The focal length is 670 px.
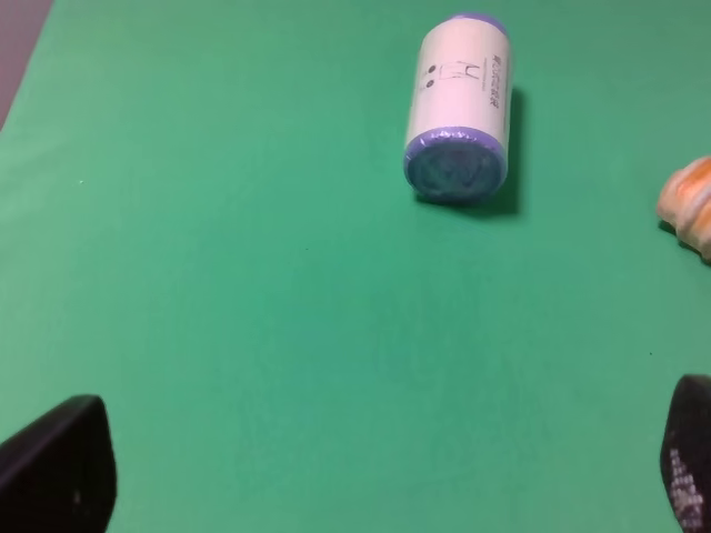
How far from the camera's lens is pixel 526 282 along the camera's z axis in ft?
1.33

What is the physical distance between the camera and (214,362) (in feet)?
1.23

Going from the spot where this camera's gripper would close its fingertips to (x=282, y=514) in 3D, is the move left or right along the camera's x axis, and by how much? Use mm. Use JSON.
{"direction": "left", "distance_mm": 42}

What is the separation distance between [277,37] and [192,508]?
346 millimetres

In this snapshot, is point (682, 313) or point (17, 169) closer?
point (682, 313)

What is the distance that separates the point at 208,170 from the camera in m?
0.45

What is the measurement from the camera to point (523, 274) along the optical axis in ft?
1.34

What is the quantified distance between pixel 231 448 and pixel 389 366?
94mm

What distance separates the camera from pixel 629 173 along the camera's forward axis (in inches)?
17.74

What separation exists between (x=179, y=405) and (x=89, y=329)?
7.2 centimetres

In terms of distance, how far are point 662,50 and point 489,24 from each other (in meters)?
0.17

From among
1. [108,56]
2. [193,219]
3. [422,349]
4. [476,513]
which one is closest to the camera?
[476,513]

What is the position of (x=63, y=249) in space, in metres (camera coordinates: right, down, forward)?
(-0.180, -0.013, 0.410)

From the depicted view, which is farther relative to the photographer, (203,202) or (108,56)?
(108,56)

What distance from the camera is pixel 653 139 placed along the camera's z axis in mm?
467

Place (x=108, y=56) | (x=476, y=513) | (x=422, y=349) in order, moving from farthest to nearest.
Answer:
1. (x=108, y=56)
2. (x=422, y=349)
3. (x=476, y=513)

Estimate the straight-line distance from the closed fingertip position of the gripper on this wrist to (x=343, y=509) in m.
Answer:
0.23

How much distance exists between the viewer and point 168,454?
0.35 metres

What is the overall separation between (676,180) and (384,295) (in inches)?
7.52

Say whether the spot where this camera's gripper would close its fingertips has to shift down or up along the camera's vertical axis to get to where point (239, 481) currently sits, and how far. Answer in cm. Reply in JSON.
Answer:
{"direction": "down", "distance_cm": 7.6}

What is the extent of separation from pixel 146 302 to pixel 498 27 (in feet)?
0.92

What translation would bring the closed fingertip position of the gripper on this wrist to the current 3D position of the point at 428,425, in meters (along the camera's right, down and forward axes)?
(0.032, 0.052, 0.233)

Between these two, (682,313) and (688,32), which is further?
(688,32)

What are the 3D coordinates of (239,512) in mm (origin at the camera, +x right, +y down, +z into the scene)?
(-60, 118, 333)

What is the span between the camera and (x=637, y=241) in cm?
42.2

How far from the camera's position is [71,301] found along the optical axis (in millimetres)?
392

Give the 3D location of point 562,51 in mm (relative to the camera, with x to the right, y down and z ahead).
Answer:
(151, -165, 512)
